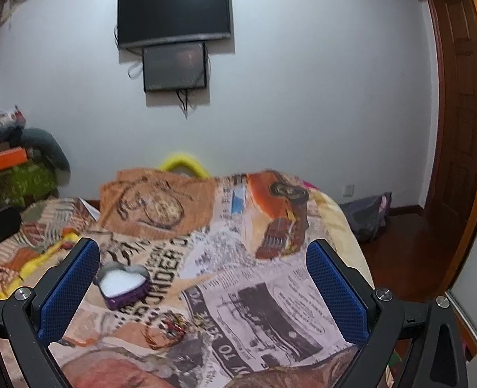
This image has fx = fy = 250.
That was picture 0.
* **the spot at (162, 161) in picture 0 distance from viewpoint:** 1.59 m
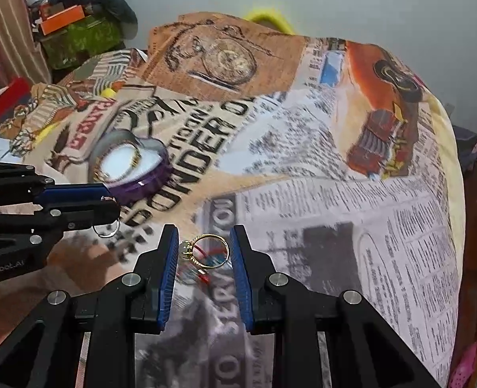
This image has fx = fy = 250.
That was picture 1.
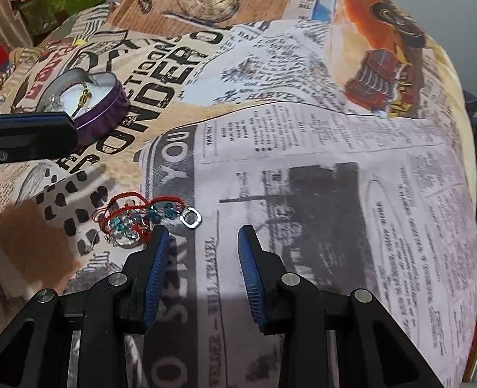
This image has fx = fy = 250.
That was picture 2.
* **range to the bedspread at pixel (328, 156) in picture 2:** 0.16 m
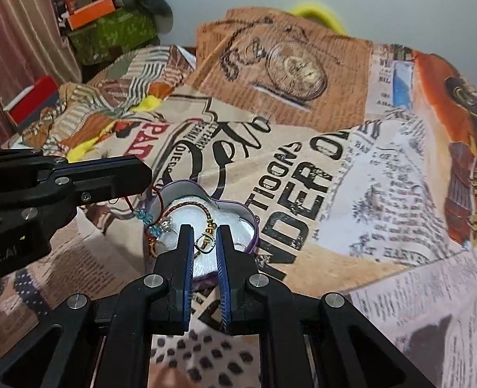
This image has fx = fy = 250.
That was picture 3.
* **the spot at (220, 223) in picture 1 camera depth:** 0.20 m
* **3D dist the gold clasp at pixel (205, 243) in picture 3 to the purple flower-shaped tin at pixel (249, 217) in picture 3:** 0.04 m
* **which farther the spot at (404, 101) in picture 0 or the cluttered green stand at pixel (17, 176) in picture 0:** the spot at (404, 101) in picture 0
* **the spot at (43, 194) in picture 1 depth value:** 0.13 m
